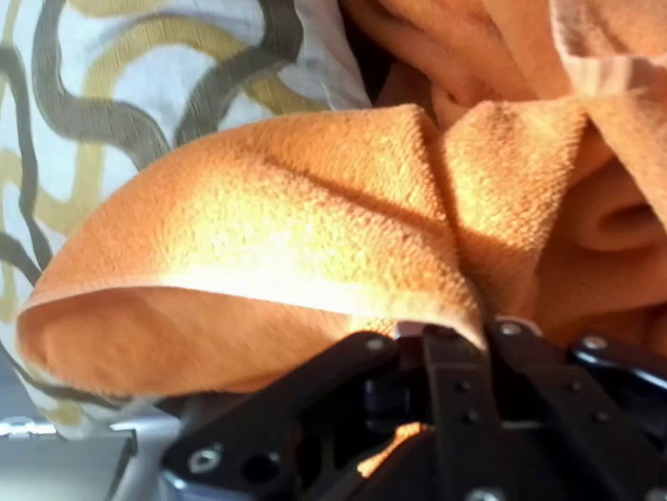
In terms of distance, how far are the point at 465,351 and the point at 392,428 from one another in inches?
1.07

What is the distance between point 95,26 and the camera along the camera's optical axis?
11.39 inches

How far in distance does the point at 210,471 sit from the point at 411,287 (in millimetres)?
71

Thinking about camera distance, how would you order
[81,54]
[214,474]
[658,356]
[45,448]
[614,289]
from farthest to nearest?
[45,448] → [81,54] → [614,289] → [658,356] → [214,474]

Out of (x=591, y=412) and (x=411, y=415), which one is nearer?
(x=591, y=412)

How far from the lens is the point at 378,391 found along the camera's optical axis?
0.117m

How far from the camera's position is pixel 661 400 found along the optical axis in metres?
0.103

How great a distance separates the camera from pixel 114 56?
0.933 ft

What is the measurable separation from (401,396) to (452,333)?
0.020 metres

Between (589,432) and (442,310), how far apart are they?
5.0 centimetres

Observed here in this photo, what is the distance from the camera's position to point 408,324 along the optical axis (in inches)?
5.45

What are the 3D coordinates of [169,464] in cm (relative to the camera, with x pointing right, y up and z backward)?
(-2.7, -3.5, -8.4)

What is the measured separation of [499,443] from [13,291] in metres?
0.386

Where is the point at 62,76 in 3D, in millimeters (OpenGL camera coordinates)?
(-157, 100, -302)

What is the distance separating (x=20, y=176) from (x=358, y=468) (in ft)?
1.037

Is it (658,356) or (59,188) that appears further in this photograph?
(59,188)

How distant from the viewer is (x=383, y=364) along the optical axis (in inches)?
4.53

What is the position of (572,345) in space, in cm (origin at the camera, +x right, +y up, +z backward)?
(5.6, -2.2, -11.9)

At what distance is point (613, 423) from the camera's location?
3.36 inches

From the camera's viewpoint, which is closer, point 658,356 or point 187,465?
point 187,465

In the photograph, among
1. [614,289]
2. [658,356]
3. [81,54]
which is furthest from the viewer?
[81,54]

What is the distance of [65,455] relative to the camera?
0.666 meters

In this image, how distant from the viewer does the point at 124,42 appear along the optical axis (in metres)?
0.283
